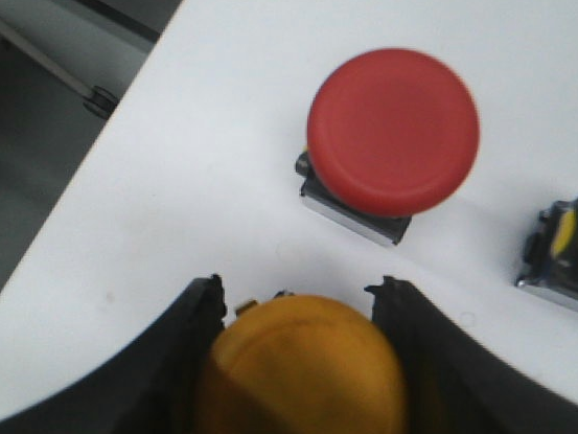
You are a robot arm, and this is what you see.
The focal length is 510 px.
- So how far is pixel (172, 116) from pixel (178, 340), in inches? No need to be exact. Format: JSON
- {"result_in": 5}
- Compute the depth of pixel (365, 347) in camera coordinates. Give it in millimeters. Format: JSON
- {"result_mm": 99}
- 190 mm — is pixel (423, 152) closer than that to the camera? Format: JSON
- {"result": true}
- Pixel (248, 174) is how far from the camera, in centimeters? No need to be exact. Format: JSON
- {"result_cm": 19}
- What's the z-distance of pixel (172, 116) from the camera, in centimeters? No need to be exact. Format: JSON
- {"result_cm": 19}
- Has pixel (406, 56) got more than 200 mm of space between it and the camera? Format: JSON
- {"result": false}
